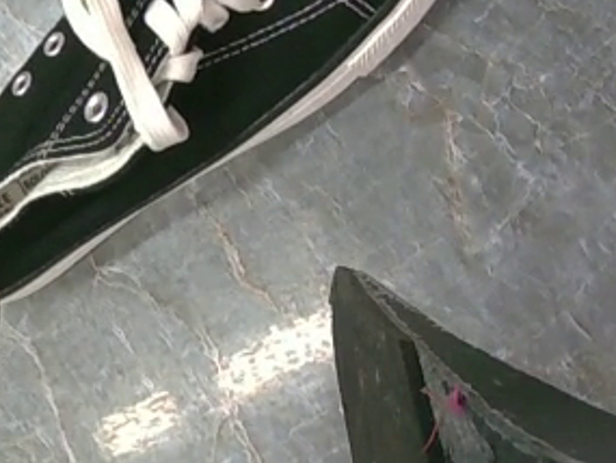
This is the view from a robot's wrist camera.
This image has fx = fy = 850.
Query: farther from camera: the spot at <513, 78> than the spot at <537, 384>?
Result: Yes
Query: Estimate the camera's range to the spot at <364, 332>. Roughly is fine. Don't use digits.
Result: Thirteen centimetres
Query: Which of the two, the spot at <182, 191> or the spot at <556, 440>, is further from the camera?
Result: The spot at <182, 191>
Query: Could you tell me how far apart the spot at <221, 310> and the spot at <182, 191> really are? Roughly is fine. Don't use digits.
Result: Five centimetres
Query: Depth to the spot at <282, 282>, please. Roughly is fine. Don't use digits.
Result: Thirty-one centimetres
